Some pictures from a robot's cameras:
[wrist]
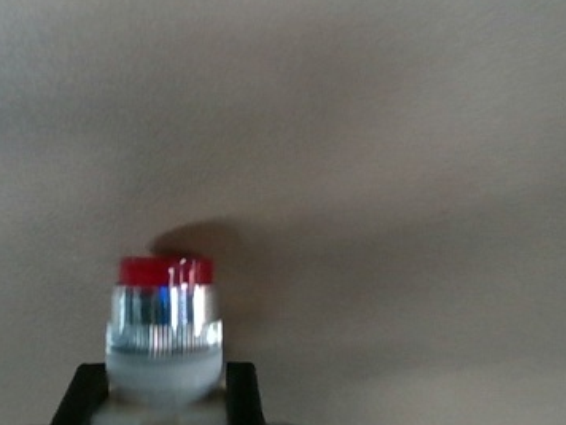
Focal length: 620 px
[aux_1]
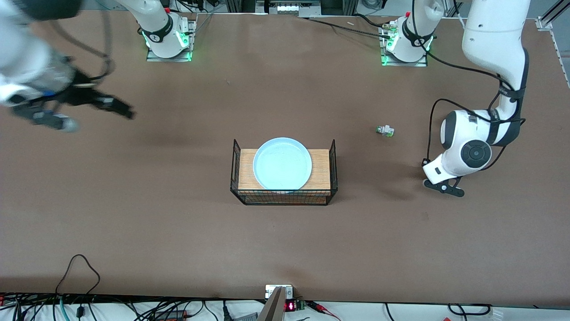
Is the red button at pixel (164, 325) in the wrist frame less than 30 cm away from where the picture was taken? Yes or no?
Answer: Yes.
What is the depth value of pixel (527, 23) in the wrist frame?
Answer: 13.7 cm.
